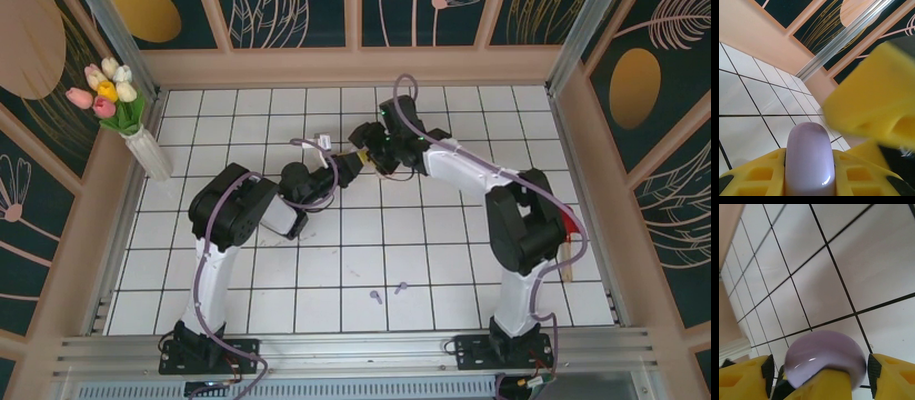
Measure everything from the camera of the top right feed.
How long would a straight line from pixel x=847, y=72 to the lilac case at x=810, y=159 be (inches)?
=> 26.3
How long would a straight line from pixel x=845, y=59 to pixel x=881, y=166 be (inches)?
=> 25.2
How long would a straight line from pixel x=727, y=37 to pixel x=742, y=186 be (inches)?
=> 16.2
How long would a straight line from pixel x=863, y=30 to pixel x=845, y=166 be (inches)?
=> 28.4
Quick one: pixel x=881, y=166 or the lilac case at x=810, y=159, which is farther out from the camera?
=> pixel x=881, y=166
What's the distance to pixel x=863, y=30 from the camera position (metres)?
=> 0.693
